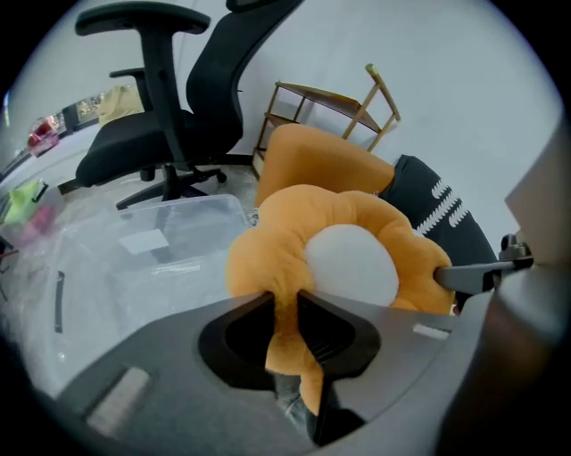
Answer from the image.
The spot at pixel (x=290, y=118) is farther from the camera than the spot at pixel (x=329, y=180) by 566 millimeters.
The distance of the spot at pixel (x=290, y=118) from the spot at pixel (x=209, y=182) is about 771 millimeters.
The spot at pixel (x=279, y=315) is at a depth of 93 millimeters.
The spot at pixel (x=231, y=168) appears at a camera distance of 954 millimeters.
The distance from the camera to the spot at pixel (x=274, y=185) comes out to 268 millimeters.
The spot at pixel (x=266, y=158) has a depth from the camera of 256 millimeters.
